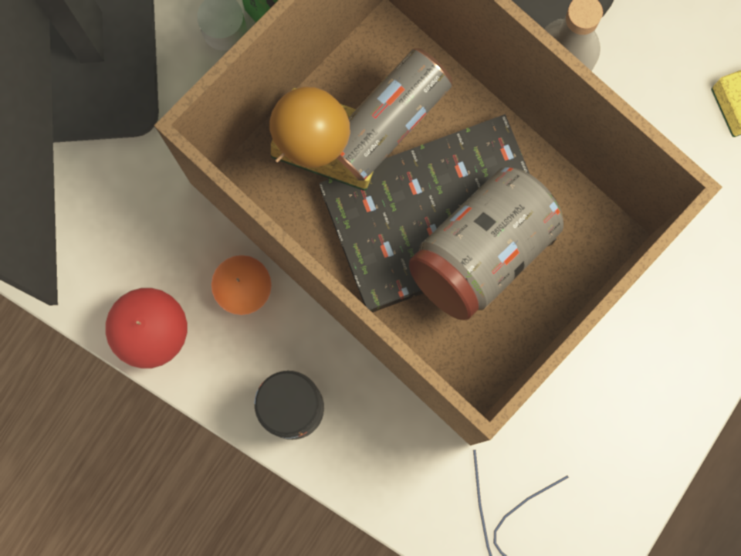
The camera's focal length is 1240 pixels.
From the viewpoint of this photo, the jar at x=486, y=242 is 1158 mm away.
The camera sees the surface at x=606, y=8 at a depth of 1320 mm.
Relative to the camera, the can at x=393, y=112 sits at a depth of 1184 mm.
In this image, the depth of the surface at x=62, y=26 is roughly 1210 mm.
The distance from the camera to the surface at x=57, y=206 is 1303 mm.
The z-distance from the camera to the surface at x=42, y=154 is 1131 mm.
The distance between the lens and the surface at x=658, y=165 is 1124 mm.
